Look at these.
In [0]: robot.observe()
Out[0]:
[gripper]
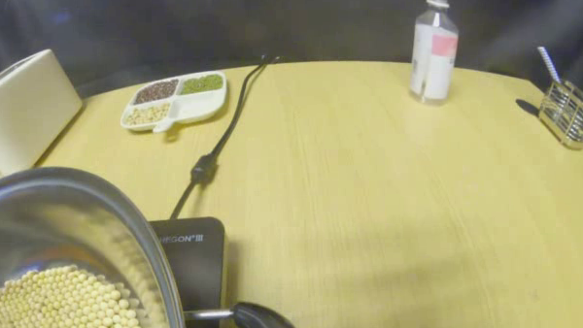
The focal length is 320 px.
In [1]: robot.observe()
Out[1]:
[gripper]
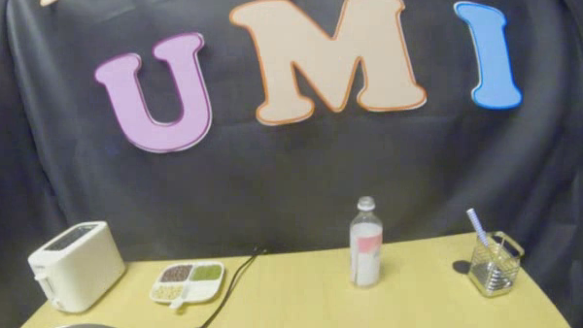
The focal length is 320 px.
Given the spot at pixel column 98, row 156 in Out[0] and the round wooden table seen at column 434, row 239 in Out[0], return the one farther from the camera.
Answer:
the spot at pixel column 98, row 156 in Out[0]
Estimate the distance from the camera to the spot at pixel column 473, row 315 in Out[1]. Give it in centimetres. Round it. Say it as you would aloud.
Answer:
forty-three centimetres
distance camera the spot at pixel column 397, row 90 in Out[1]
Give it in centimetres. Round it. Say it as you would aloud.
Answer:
sixty-three centimetres
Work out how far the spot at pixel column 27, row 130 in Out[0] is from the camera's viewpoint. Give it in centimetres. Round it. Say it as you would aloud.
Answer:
thirty-two centimetres
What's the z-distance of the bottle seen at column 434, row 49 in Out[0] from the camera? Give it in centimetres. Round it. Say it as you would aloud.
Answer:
thirty-seven centimetres
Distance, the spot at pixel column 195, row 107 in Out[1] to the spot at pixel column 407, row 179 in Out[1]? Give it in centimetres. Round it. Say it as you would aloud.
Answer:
fifty centimetres
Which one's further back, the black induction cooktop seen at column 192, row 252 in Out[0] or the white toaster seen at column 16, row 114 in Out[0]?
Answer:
the white toaster
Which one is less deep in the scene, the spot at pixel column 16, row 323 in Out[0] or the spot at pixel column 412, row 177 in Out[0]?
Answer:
the spot at pixel column 16, row 323 in Out[0]
